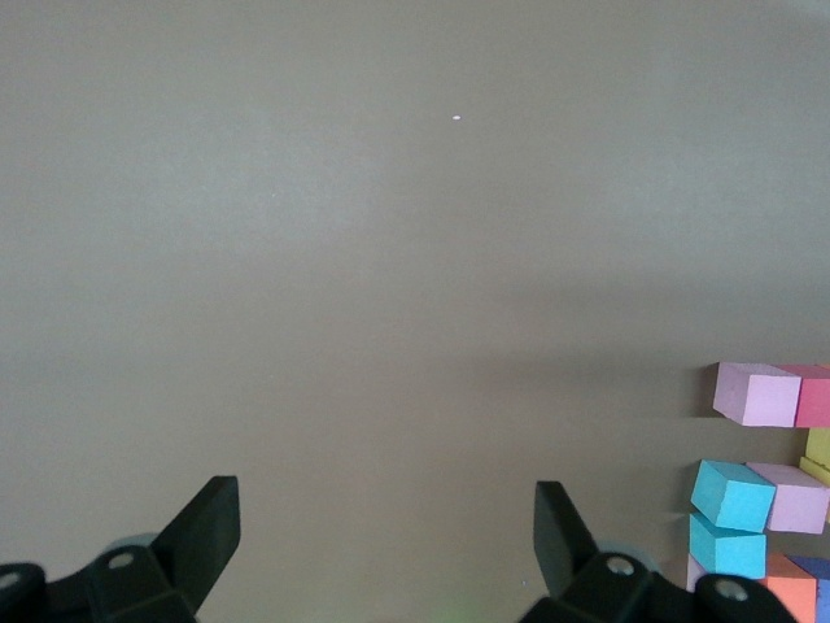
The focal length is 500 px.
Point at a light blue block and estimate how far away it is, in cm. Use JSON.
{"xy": [733, 496], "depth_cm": 59.8}
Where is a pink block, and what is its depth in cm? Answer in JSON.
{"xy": [802, 499], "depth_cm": 59.9}
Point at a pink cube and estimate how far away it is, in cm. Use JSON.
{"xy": [808, 409], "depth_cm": 57.4}
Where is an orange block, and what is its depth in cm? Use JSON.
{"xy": [787, 580], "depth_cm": 61.3}
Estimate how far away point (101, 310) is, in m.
0.627
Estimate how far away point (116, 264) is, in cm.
61.7
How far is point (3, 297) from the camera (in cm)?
62.6
